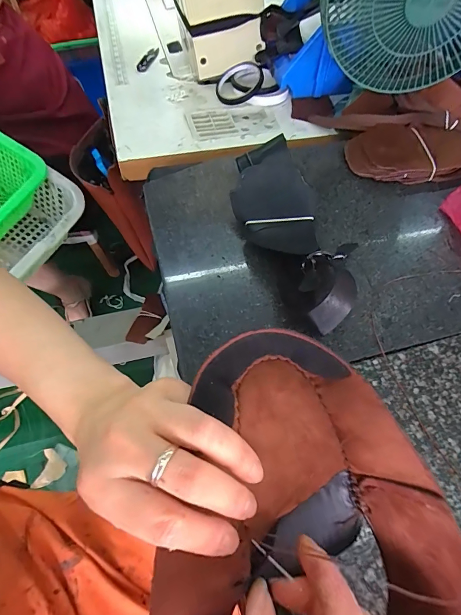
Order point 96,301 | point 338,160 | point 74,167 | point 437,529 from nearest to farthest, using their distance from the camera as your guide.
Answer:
point 437,529, point 338,160, point 74,167, point 96,301

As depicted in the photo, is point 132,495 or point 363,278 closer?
point 132,495

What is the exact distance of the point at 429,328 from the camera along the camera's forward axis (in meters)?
0.378

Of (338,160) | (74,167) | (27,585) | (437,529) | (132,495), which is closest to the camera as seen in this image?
(132,495)

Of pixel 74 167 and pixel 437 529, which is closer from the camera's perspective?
pixel 437 529

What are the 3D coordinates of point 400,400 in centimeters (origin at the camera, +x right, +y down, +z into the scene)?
(16.3, 8.8, 33.1)

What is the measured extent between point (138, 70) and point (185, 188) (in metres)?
0.382

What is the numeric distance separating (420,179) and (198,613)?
1.831 ft

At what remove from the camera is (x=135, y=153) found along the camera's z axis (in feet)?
1.881

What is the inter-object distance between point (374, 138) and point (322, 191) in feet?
0.399

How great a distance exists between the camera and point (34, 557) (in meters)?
0.354

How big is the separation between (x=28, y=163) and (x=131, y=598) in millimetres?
672

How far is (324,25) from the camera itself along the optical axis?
452 mm

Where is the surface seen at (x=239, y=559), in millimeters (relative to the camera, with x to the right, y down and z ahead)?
(5, 134, 187)

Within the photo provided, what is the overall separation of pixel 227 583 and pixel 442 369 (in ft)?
0.926

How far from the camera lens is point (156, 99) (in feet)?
2.167

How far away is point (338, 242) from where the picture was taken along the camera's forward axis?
0.446 m

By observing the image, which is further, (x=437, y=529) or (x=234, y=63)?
(x=234, y=63)

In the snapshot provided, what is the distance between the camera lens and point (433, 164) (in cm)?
49.9

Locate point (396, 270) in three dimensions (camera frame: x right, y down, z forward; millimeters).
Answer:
(202, -44, 425)

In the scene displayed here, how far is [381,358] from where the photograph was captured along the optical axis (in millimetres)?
356

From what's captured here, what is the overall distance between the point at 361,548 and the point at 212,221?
378mm

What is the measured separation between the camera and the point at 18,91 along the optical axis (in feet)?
2.844
